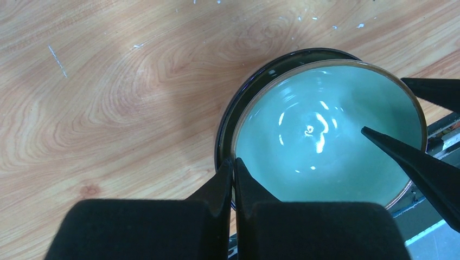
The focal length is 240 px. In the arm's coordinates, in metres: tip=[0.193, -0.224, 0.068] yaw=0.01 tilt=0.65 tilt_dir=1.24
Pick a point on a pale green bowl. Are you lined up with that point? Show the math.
Pale green bowl: pixel (307, 154)
Where the gripper would land if lowered straight down: (216, 135)
Gap right in the picture ≈ 0.060 m
Gap up in the picture ≈ -0.004 m
Picture right, in the arm's axes = (cos(yaw), sin(yaw)) = (cos(0.01), sin(0.01)) = (1.000, 0.010)
Picture up, in the arm's axes = (-sin(yaw), cos(yaw)) = (-0.010, 1.000)
Move = gap right * picture right + gap up * picture up = 0.060 * (1.000, 0.010) + (-0.004) * (-0.010, 1.000) = (0.060, -0.003) m
Goal = tip + move = (0.193, -0.224) + (0.060, -0.003) = (0.253, -0.227) m
Distance to move = sqrt(0.060^2 + (-0.003)^2) = 0.060 m
Lined up (within 0.02 m)? 0.060 >= 0.02, so no
